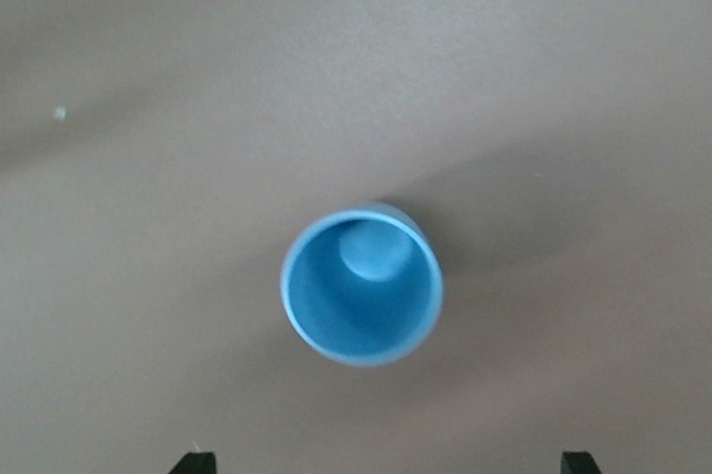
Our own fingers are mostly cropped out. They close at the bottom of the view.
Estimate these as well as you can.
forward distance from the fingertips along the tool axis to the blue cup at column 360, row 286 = 235 millimetres
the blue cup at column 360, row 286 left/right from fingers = 36 millimetres to the left
